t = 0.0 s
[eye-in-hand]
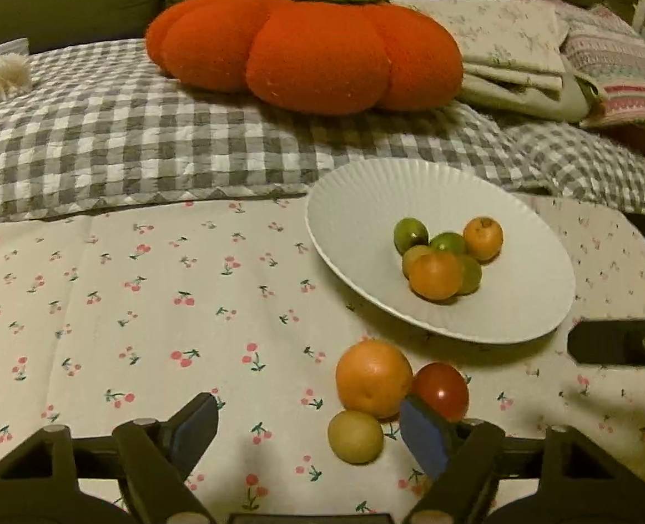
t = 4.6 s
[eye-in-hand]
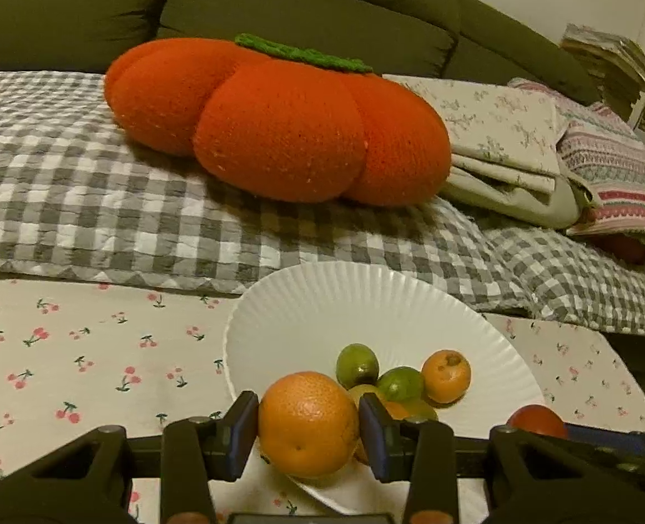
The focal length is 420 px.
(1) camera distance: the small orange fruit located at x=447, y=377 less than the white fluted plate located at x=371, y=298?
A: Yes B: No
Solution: A
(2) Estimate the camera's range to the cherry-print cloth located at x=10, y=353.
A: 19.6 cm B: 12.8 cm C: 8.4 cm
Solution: A
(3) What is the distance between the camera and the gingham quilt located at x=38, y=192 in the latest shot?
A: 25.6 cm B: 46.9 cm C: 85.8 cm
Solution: A
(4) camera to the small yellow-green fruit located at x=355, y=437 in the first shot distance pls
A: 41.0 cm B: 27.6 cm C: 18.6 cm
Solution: C
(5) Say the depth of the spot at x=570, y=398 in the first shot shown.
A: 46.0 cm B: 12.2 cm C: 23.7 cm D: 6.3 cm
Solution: C
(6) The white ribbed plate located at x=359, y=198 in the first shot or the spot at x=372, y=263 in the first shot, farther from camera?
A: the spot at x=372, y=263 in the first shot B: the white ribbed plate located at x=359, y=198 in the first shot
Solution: B
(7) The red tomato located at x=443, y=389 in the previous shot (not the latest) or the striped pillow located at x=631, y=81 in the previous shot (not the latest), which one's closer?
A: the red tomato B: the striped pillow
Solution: A
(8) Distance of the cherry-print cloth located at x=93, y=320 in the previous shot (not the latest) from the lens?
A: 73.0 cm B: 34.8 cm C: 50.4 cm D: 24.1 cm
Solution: D
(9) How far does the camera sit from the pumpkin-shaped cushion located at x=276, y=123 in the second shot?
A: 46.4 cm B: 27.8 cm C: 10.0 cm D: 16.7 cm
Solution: B
